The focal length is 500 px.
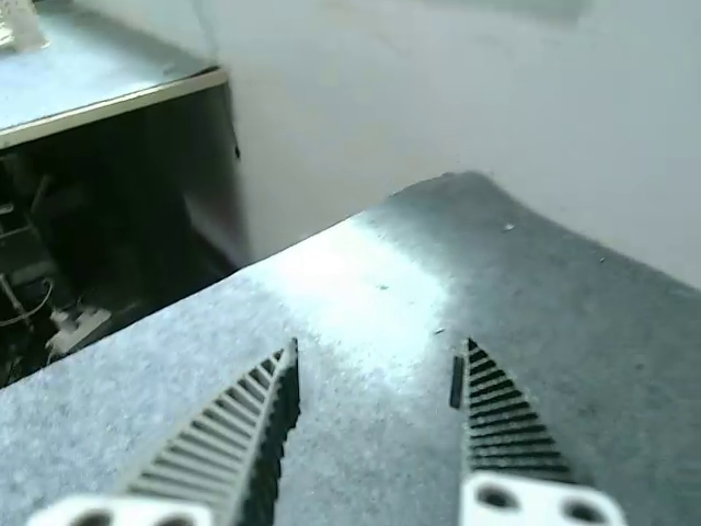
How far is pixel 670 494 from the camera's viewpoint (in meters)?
0.31

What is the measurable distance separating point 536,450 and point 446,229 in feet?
1.33

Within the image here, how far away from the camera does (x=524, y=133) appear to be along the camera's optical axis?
1.667ft

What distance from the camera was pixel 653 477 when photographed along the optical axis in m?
0.32

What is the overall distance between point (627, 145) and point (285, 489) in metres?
0.39

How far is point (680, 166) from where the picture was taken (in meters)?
0.40

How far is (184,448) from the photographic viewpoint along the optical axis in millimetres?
89

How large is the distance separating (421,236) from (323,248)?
0.307ft

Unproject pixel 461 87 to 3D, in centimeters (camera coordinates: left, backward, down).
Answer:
(-13.1, -54.5, -18.9)

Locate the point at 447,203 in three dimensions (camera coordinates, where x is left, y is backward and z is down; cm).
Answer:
(-10.8, -50.9, -5.9)

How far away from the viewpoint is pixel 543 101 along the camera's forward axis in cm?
47.6

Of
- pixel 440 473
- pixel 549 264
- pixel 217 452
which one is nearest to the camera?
pixel 217 452

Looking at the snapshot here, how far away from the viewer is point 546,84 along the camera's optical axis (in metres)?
0.47

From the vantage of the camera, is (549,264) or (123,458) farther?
(549,264)

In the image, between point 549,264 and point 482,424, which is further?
point 549,264

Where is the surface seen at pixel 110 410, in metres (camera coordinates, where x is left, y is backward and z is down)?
(0.157, -0.341, 0.102)

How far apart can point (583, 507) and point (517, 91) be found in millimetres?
487

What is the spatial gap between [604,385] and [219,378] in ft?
0.90

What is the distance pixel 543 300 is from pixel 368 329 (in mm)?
146

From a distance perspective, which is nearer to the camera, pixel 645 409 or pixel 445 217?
pixel 645 409

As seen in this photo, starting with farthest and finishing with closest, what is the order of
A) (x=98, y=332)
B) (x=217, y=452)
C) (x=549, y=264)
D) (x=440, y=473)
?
(x=98, y=332) > (x=549, y=264) > (x=440, y=473) > (x=217, y=452)

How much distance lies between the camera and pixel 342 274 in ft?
1.45

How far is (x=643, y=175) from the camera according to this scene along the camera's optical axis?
1.418ft
